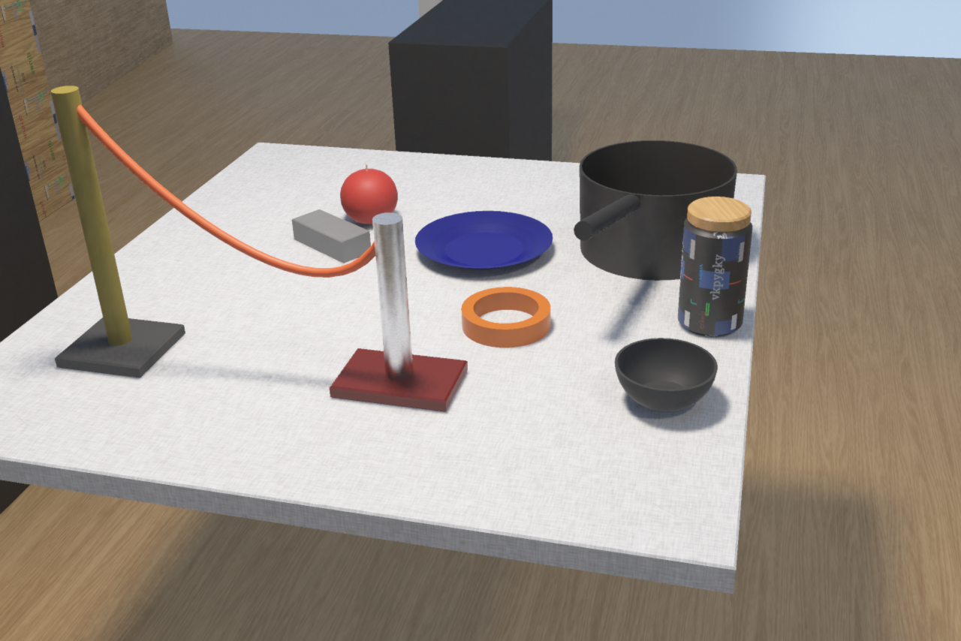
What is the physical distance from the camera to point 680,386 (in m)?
1.110

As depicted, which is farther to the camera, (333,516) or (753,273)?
(753,273)

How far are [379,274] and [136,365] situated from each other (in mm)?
307

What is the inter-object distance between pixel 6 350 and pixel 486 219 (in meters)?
0.637

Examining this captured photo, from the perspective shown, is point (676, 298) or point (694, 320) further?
point (676, 298)

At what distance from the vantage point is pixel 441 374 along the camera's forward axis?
1124 mm

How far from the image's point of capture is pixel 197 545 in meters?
2.265

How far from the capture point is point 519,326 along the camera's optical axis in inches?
46.95

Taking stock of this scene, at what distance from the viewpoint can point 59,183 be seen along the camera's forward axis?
3915 mm

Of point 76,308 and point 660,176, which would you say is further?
point 660,176

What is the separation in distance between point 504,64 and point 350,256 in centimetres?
148.8

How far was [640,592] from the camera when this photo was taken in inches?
82.79

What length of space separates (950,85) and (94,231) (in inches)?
185.32

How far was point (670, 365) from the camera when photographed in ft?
3.684

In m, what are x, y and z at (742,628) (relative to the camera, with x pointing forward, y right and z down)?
(2.012, 0.496, 0.584)

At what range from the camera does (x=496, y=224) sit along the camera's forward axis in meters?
1.474

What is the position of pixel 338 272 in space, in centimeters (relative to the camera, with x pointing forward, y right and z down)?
(108.3, -14.4, -4.9)
